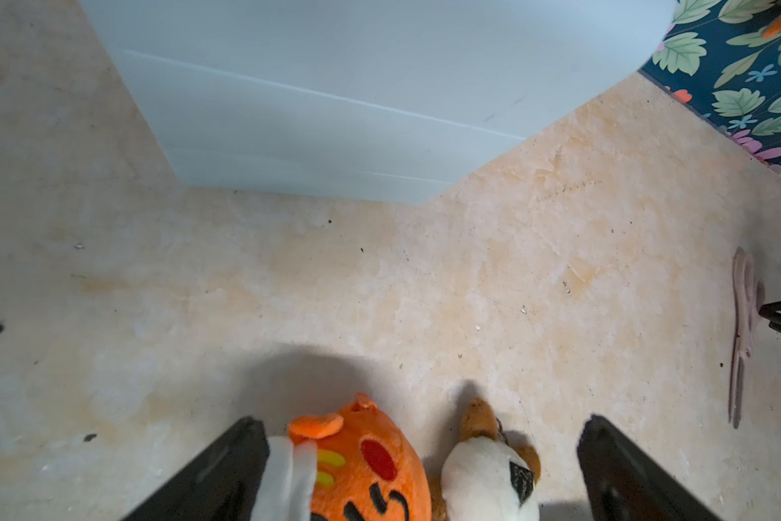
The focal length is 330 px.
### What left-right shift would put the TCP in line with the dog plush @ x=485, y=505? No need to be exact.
right 31 millimeters

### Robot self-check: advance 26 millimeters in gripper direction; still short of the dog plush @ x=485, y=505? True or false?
true

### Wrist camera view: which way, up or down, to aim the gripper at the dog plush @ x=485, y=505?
down

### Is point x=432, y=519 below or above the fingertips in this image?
below

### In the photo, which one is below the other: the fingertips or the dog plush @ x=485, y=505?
the dog plush @ x=485, y=505

